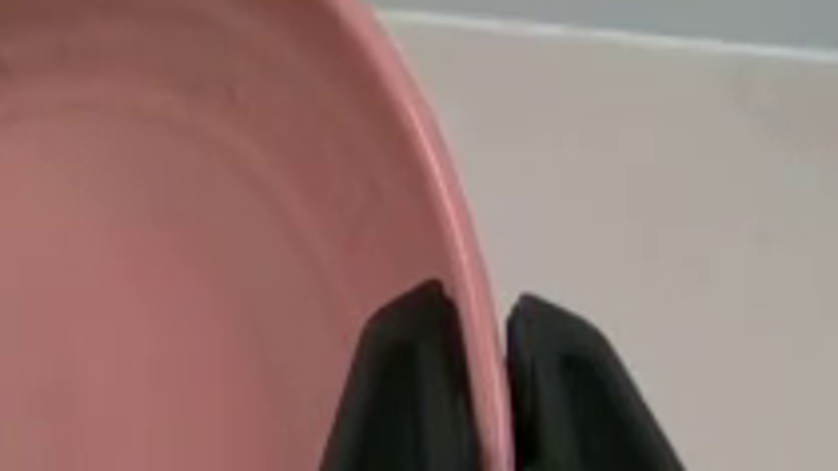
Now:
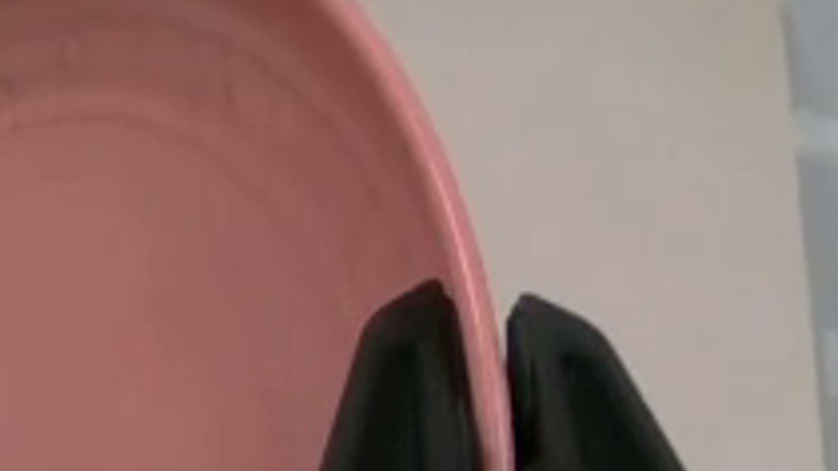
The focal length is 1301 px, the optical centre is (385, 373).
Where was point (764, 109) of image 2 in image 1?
out of view
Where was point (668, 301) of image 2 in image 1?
[765, 380]
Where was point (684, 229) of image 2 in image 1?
[778, 309]
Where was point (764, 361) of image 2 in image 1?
out of view
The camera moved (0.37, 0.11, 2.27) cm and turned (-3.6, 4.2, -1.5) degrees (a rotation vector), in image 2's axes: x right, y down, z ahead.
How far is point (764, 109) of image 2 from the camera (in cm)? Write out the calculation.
Match in image 1: out of view, so can't triangulate
Depth ≈ 63.0 cm
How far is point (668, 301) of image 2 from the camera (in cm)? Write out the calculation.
Match in image 1: (765, 380)
Lens distortion: small
Corrected for the turn = (765, 380) rotated by (3.6, -4.2, 1.5) degrees = (665, 307)
Parallax in y = 307 − 301 = 6 px, too small to triangulate
Depth ≈ 50.0 cm
